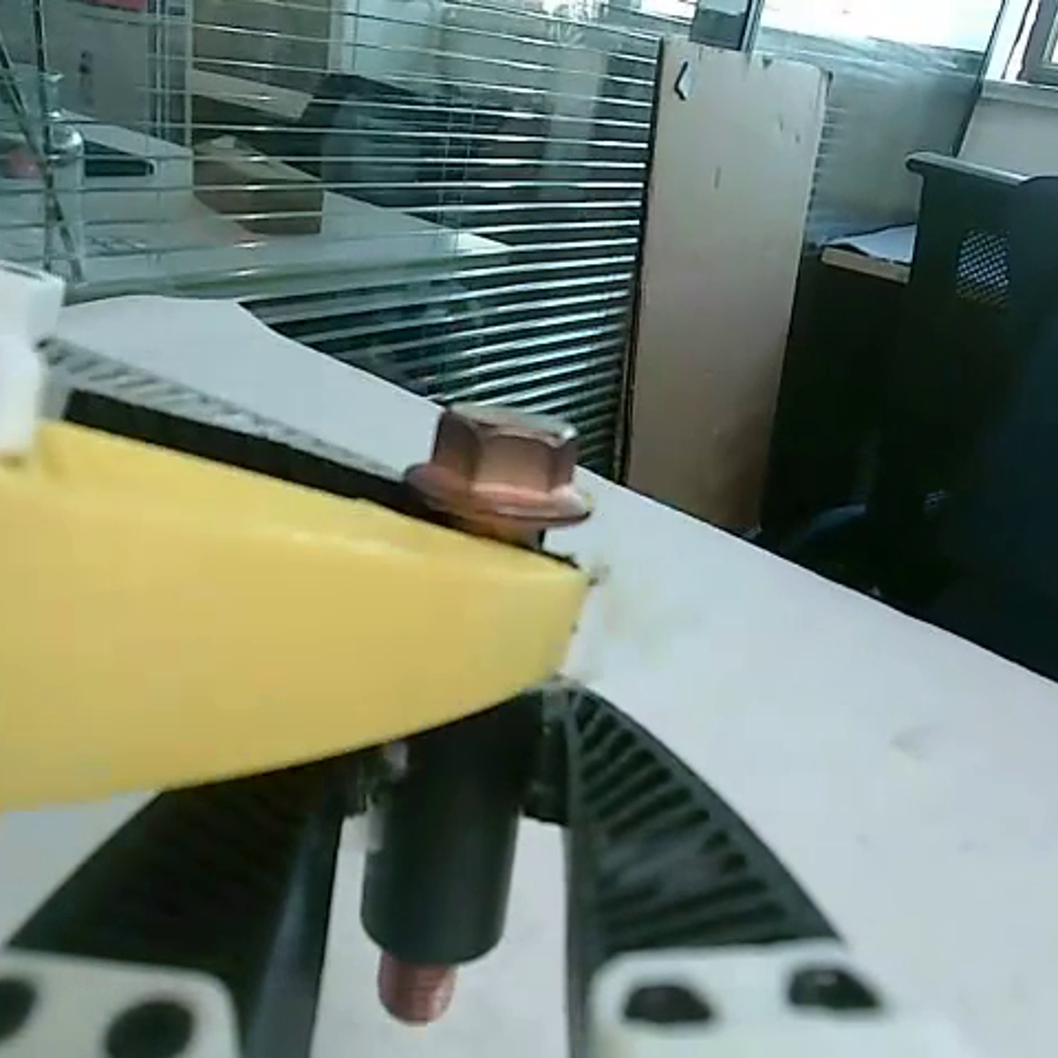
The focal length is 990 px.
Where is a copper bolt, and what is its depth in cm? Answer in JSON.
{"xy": [415, 992], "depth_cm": 13.8}
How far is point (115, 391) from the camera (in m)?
0.10
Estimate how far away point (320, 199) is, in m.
0.88
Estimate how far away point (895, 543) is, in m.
0.58
